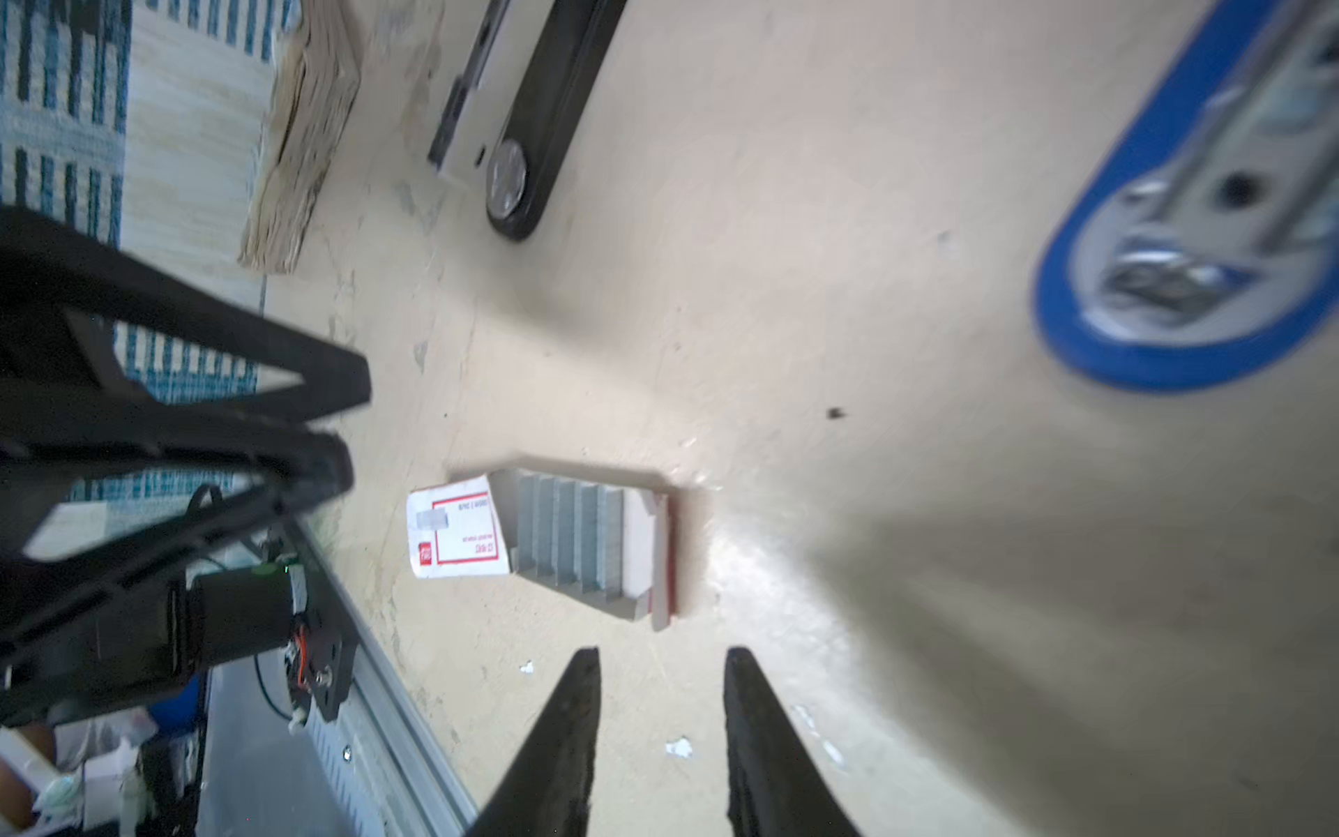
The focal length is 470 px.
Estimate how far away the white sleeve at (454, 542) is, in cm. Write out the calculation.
Real size ≈ 4.0 cm
Edge pixels: (441, 486), (463, 575)
Apparent size = √((463 − 441)² + (575 − 486)²) = 92 px
Depth = focal length × real size ÷ apparent size = 470 × 4.0 ÷ 92 = 20.4 cm
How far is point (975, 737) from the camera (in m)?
0.102
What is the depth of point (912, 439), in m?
0.110
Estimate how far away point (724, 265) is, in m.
0.143
